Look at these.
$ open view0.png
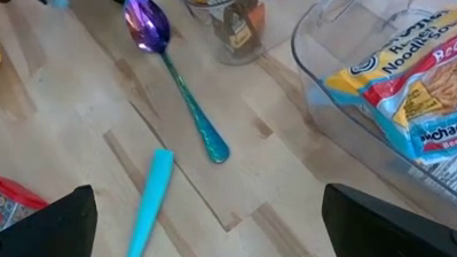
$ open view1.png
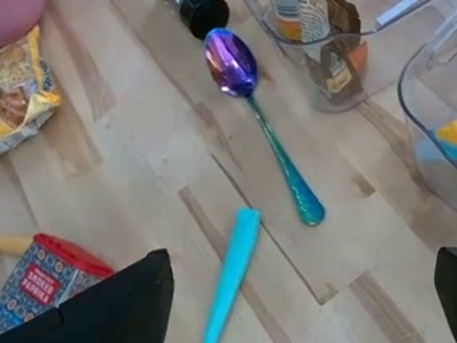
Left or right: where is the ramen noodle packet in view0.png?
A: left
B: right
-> B: right
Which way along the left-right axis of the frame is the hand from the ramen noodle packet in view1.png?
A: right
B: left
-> A: right
